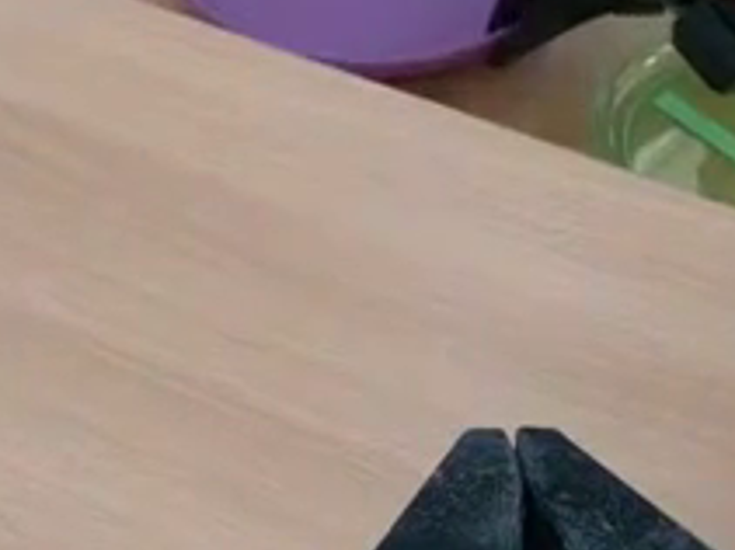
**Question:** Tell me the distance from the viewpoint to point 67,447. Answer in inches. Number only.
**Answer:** 9.5

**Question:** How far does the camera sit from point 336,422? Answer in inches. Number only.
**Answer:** 9.8

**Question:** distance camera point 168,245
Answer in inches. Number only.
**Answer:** 10.8

